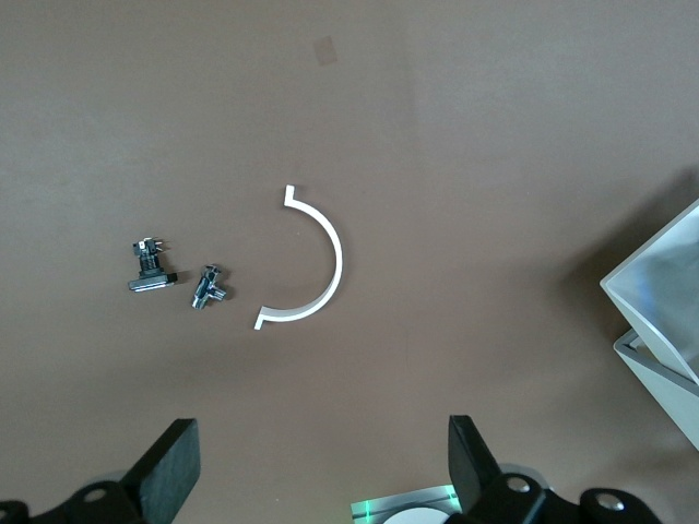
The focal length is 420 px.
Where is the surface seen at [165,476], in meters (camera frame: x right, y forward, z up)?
(-0.055, 0.123, -0.062)

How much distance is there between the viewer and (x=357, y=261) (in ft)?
1.86

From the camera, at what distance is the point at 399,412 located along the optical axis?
0.62 metres

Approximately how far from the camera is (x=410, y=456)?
0.64 meters

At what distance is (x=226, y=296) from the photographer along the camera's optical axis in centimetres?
57.0

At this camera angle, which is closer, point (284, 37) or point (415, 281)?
point (284, 37)

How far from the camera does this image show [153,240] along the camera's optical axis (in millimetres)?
546

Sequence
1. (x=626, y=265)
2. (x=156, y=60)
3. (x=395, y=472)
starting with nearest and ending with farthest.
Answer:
1. (x=156, y=60)
2. (x=626, y=265)
3. (x=395, y=472)

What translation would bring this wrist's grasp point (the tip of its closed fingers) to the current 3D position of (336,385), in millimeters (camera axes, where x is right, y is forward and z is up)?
(-13, 443, -109)

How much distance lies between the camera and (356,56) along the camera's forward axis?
1.673 feet

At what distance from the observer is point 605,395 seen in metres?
0.63

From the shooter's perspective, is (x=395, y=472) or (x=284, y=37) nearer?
(x=284, y=37)

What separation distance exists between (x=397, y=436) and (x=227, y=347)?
0.28 m

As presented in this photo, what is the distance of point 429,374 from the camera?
0.61 metres

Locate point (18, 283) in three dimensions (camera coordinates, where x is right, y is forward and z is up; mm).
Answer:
(-441, 552, -22)

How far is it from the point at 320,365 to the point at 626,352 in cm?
42.8

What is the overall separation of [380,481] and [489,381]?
228 mm

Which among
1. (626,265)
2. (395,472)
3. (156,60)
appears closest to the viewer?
(156,60)

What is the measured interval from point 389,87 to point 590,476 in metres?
0.66

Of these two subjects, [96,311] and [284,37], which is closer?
[284,37]

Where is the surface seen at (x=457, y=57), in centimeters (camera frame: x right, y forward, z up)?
(12.8, 51.5, 25.7)

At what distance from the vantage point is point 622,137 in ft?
1.79

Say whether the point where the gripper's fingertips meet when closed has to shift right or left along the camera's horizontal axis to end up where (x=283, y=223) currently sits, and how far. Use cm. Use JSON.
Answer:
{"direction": "left", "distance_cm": 8.0}

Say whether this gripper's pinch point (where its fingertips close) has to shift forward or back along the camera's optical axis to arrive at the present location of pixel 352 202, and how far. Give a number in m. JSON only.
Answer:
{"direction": "forward", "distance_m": 0.386}

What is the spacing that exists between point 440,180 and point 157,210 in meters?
0.37

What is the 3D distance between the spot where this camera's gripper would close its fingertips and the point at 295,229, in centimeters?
41.1

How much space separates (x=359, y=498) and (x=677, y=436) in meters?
0.50
